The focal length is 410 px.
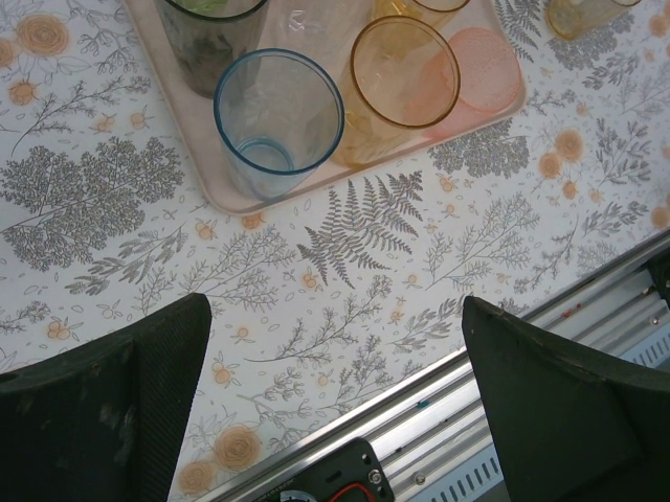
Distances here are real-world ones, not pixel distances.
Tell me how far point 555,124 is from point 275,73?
37.5cm

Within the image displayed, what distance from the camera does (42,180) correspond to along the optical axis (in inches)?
13.69

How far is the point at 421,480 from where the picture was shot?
1.339 ft

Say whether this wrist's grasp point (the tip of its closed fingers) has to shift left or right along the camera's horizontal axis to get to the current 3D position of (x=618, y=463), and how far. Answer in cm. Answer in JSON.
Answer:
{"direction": "right", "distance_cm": 4.6}

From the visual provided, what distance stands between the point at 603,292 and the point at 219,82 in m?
0.485

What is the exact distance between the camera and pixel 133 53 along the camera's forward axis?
376 mm

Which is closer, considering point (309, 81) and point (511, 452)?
point (511, 452)

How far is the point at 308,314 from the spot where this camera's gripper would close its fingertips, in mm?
250

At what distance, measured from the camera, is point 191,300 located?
134mm

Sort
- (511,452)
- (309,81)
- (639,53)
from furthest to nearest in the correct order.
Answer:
1. (639,53)
2. (309,81)
3. (511,452)

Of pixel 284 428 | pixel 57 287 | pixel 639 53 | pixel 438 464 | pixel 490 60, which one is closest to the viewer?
pixel 57 287

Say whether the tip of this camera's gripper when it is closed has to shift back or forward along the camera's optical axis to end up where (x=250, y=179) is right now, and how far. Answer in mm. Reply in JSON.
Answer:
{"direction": "forward", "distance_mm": 140}

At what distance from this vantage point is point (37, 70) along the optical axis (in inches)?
13.95

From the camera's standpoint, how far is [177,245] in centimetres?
37.1

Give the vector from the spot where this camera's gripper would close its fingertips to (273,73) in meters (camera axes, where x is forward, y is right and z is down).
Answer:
(0.129, -0.040, -0.140)

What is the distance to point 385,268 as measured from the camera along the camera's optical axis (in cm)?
41.9

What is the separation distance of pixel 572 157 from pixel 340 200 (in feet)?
0.983

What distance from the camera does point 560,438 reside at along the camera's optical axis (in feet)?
0.275

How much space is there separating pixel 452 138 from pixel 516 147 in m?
0.084

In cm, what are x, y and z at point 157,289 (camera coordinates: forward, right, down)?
(36.3, -15.4, 3.3)

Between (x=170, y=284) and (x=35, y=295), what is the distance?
0.350 ft

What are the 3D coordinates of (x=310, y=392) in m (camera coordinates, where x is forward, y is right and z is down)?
(0.389, -0.020, 0.134)

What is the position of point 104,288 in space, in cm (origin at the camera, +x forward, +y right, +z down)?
(35.2, -19.6, 3.1)

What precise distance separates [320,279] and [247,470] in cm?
18.6

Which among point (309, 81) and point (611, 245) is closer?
point (309, 81)

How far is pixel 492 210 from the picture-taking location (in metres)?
0.457

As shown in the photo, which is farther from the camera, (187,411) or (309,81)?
(309,81)
